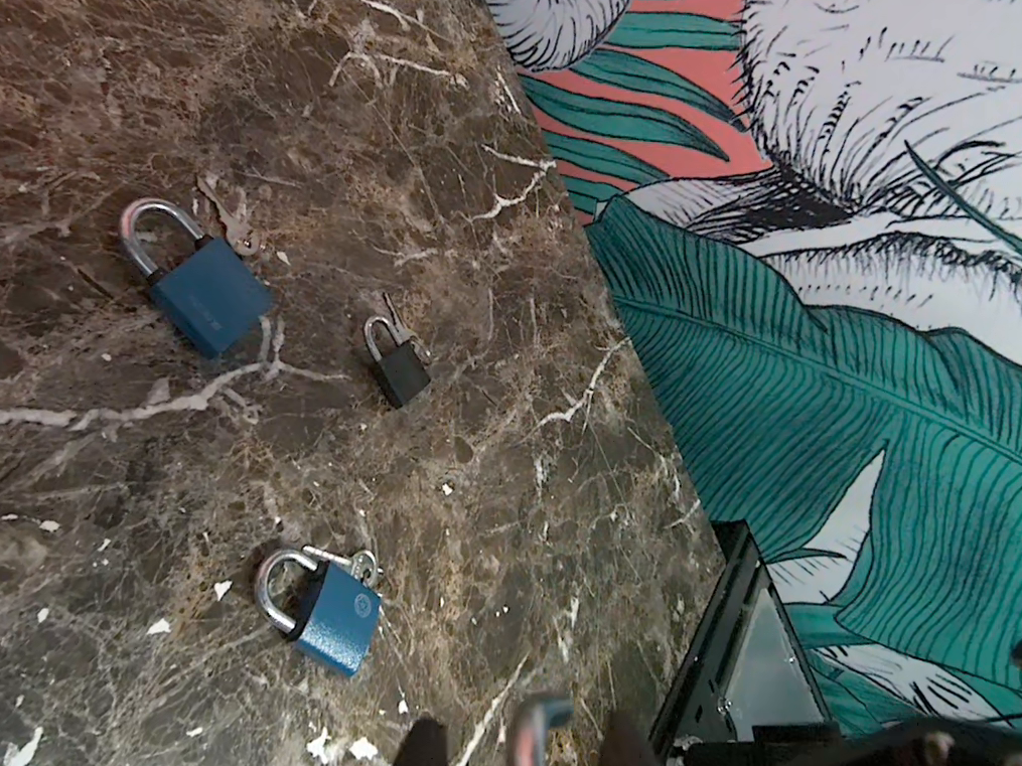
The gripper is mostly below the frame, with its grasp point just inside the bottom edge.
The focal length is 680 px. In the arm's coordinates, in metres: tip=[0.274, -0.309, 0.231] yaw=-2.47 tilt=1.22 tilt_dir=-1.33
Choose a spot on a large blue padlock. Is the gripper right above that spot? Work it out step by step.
Large blue padlock: pixel (207, 289)
Spot straight below the gripper: (508, 753)
Gap right in the image ≈ 0.017 m (as if seen from straight overhead; perspective puts the point's pixel left of the landing spot)
Gap up in the image ≈ 0.184 m
Image right, in the arm's axes = (cos(yaw), sin(yaw)) = (cos(-2.47), sin(-2.47)) = (-0.783, -0.622)
Image up, in the arm's axes = (-sin(yaw), cos(yaw)) = (0.622, -0.783)
Move = gap right × image right + gap up × image up = 0.017 × (-0.783, -0.622) + 0.184 × (0.622, -0.783) = (0.101, -0.155) m
Target = tip + move = (0.274, -0.309) + (0.101, -0.155) = (0.375, -0.464) m
Distance to move = √(0.101² + (-0.155)²) = 0.185 m
Lined up (within 0.02 m)? 0.185 ≥ 0.02, so no
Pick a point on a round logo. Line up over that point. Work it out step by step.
Round logo: pixel (363, 606)
Spot straight below the gripper: (508, 753)
Gap right in the image ≈ 0.126 m (as if seen from straight overhead; perspective puts the point's pixel left of the landing spot)
Gap up in the image ≈ 0.073 m
Image right, in the arm's axes = (cos(yaw), sin(yaw)) = (cos(-2.47), sin(-2.47)) = (-0.783, -0.622)
Image up, in the arm's axes = (-sin(yaw), cos(yaw)) = (0.622, -0.783)
Move = gap right × image right + gap up × image up = 0.126 × (-0.783, -0.622) + 0.073 × (0.622, -0.783) = (-0.053, -0.136) m
Target = tip + move = (0.274, -0.309) + (-0.053, -0.136) = (0.221, -0.445) m
Distance to move = √((-0.053)² + (-0.136)²) = 0.146 m
Lined up before the move (within 0.02 m)? 0.146 ≥ 0.02, so no
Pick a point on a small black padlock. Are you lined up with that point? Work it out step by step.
Small black padlock: pixel (399, 364)
Spot straight below the gripper: (508, 753)
Gap right in the image ≈ 0.134 m (as if seen from straight overhead; perspective puts the point's pixel left of the landing spot)
Gap up in the image ≈ 0.204 m
Image right, in the arm's axes = (cos(yaw), sin(yaw)) = (cos(-2.47), sin(-2.47)) = (-0.783, -0.622)
Image up, in the arm's axes = (-sin(yaw), cos(yaw)) = (0.622, -0.783)
Move = gap right × image right + gap up × image up = 0.134 × (-0.783, -0.622) + 0.204 × (0.622, -0.783) = (0.022, -0.243) m
Target = tip + move = (0.274, -0.309) + (0.022, -0.243) = (0.296, -0.552) m
Distance to move = √(0.022² + (-0.243)²) = 0.244 m
Lined up (within 0.02 m)? 0.244 ≥ 0.02, so no
